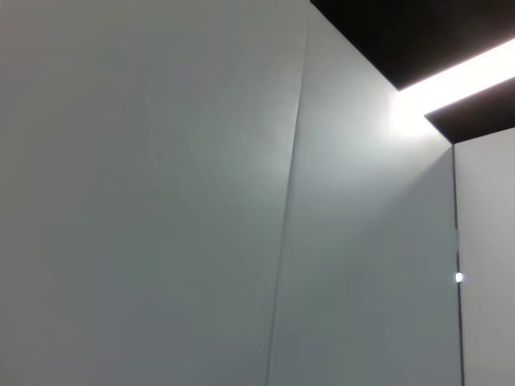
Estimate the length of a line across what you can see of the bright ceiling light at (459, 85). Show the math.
Physical size ~ 12.1 cm
Edges: (451, 67), (465, 97)
Size in the image = sqrt((465 - 451)**2 + (97 - 67)**2) = 33 px
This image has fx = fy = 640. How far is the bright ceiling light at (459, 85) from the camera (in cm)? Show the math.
Distance from the camera = focal length * physical size / size in the image = 640 * 12.1 / 33 = 234.7 cm
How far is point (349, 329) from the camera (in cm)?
82.5
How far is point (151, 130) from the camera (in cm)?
65.2
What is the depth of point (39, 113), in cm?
56.1
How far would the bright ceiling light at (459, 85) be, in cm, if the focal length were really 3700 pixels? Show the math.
Distance from the camera = focal length * physical size / size in the image = 3700 * 12.1 / 33 = 1356.7 cm
